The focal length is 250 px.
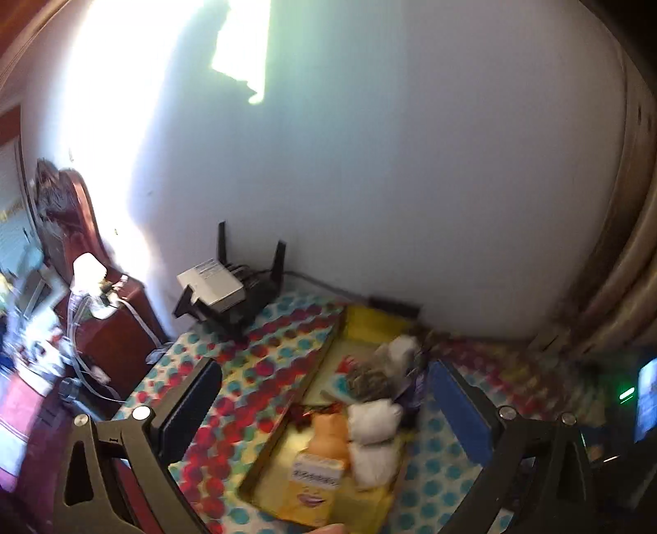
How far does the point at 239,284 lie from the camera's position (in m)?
0.422

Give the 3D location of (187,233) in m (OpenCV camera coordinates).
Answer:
(-0.341, -0.125, 0.554)

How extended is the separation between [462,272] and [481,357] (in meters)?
0.164

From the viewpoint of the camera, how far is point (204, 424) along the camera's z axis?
0.934 feet

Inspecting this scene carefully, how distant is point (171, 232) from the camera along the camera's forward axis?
1.892ft

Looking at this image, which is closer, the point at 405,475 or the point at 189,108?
the point at 405,475

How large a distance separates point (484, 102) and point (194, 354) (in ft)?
1.918

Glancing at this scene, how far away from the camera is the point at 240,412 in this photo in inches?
12.17

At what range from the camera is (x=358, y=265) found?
447 millimetres

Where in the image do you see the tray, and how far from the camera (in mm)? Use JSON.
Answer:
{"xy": [369, 324], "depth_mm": 427}

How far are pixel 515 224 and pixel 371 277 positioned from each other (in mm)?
270

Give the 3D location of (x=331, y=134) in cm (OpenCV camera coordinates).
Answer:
(1.1, -21.8, 32.3)

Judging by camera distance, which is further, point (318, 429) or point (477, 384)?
point (477, 384)

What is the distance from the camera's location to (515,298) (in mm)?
357

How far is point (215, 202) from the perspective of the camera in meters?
0.471

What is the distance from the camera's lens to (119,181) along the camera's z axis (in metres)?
0.545

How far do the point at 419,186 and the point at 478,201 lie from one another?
94mm

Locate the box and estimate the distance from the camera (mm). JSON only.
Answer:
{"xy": [316, 484], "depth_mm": 190}
